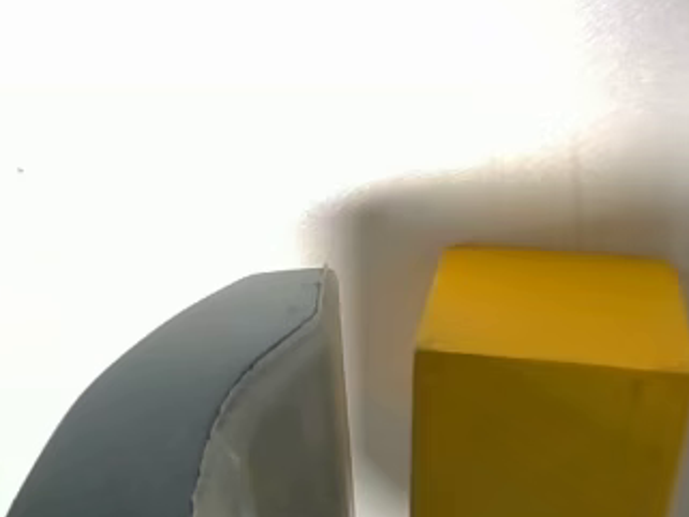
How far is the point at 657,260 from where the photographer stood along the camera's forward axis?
0.148m

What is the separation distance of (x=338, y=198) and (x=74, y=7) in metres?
0.058

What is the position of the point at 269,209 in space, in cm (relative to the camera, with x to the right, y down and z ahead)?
(-1.4, -0.9, 16.3)

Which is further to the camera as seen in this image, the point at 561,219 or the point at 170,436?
the point at 561,219

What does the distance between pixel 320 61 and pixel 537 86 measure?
37 mm

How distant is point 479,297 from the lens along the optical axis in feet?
0.449

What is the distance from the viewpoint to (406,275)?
162mm

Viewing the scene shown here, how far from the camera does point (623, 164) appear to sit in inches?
5.71

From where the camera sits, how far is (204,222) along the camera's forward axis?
0.167m

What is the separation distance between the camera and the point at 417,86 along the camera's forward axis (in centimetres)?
14.8

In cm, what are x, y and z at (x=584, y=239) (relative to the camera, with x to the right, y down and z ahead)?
(4.3, -0.3, 15.1)

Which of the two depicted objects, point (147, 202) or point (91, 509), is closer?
point (91, 509)

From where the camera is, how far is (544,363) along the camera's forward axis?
119mm

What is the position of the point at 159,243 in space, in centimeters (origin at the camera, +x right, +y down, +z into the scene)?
(-3.8, -0.3, 17.1)

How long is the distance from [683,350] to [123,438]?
0.262ft

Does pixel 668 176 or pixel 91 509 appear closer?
pixel 91 509

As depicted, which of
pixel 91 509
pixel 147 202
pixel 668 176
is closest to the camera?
pixel 91 509

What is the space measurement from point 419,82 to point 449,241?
0.029 metres

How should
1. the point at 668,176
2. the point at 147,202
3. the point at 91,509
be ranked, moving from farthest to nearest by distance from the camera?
the point at 147,202 → the point at 668,176 → the point at 91,509

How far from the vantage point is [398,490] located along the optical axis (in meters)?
0.184

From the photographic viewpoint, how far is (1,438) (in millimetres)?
204

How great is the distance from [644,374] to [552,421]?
1.5 cm

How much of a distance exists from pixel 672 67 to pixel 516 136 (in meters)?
0.026
